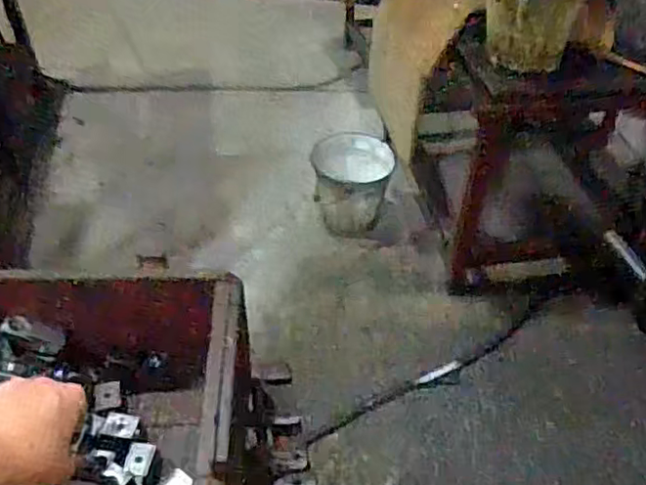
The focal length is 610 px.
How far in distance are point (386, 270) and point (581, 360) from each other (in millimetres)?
587

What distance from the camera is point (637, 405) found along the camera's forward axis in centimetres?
135.0

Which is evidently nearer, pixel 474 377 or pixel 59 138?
pixel 474 377

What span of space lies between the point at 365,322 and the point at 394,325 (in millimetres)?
81

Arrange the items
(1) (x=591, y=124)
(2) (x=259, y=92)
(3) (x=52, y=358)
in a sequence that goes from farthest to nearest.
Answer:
(2) (x=259, y=92), (1) (x=591, y=124), (3) (x=52, y=358)

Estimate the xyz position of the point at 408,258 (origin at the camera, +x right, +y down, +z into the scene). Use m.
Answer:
(0.257, 0.049, 1.836)

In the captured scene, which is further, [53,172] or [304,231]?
[53,172]

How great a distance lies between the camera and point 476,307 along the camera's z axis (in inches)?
68.11

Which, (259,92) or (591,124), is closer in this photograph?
(591,124)

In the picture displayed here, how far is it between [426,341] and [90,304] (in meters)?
1.121

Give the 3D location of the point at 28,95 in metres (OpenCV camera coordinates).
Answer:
(-1.027, -0.515, 2.218)

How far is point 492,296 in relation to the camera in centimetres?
173.7

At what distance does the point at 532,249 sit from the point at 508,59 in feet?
2.094

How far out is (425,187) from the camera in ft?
6.042

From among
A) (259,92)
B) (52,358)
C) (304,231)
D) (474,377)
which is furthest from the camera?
(259,92)

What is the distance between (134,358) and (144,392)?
3.7 centimetres

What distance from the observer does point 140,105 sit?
2.492 metres

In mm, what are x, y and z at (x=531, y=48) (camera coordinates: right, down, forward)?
(432, -403, 1248)

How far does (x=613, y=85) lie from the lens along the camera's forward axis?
1543 mm

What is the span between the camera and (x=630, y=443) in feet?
4.344

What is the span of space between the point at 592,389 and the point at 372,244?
2.422 ft

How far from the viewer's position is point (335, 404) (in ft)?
4.776

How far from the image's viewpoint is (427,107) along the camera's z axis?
1657mm
